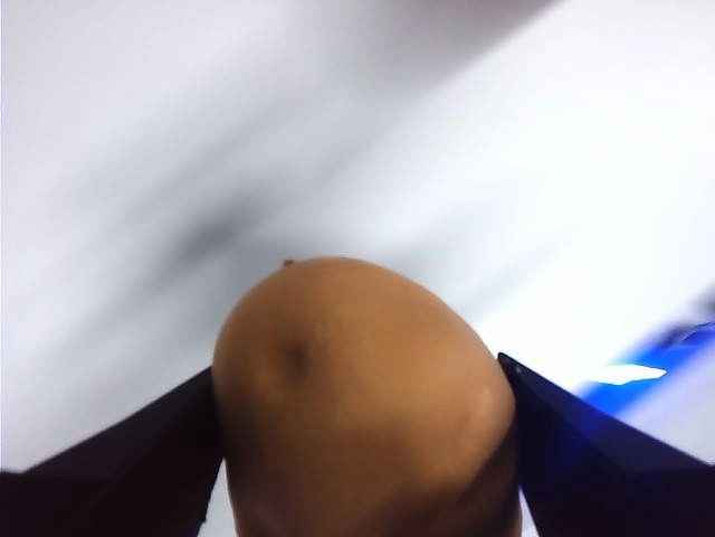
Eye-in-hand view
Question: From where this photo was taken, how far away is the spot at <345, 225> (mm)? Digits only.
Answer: 232

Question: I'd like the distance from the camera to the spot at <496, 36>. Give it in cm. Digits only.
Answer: 23.2

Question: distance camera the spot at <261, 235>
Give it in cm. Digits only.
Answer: 23.4

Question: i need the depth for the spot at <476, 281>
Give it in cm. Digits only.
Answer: 23.1

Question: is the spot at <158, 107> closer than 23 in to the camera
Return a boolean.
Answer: True

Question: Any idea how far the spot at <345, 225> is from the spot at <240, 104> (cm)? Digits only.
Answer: 7.4

